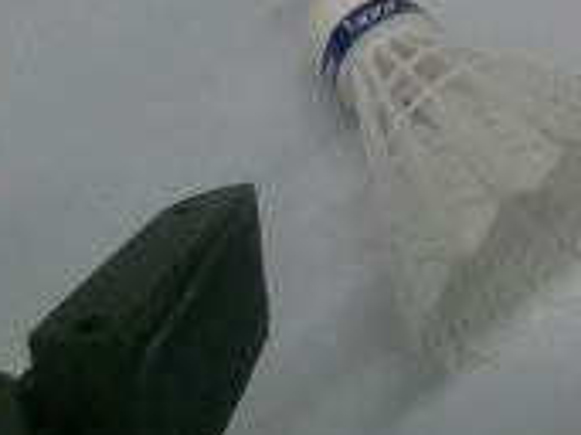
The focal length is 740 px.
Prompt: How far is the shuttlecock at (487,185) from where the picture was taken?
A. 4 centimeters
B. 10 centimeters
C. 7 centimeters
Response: B. 10 centimeters

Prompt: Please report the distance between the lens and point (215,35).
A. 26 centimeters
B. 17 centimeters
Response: B. 17 centimeters

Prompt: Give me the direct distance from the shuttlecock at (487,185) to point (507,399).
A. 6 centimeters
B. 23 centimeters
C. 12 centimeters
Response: A. 6 centimeters

